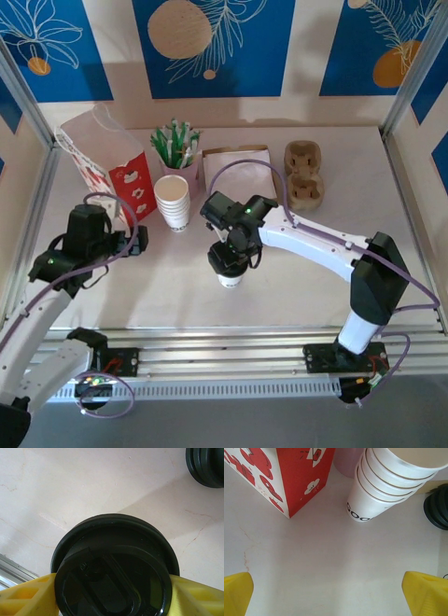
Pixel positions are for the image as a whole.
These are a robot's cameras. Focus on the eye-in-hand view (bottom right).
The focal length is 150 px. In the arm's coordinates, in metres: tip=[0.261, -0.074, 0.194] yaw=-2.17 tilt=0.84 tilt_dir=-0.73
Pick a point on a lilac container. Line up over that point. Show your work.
Lilac container: at (349, 452)
Spot straight below the gripper: (312, 582)
Offset right in the image ≈ 0.061 m
Offset up in the image ≈ 0.230 m
Image right, in the arm's axes = (cos(yaw), sin(yaw)) = (cos(-2.17), sin(-2.17)) = (-0.564, -0.826)
Image up, in the arm's axes = (-sin(yaw), cos(yaw)) = (0.826, -0.564)
Move = offset right × image right + offset up × image up = 0.061 × (-0.564, -0.826) + 0.230 × (0.826, -0.564) = (0.156, -0.180) m
Target = tip + move = (0.261, -0.074) + (0.156, -0.180) = (0.417, -0.254) m
Length of the move = √(0.156² + (-0.180)²) = 0.238 m
Lined up to begin with (within 0.02 m)? 0.238 ≥ 0.02, so no
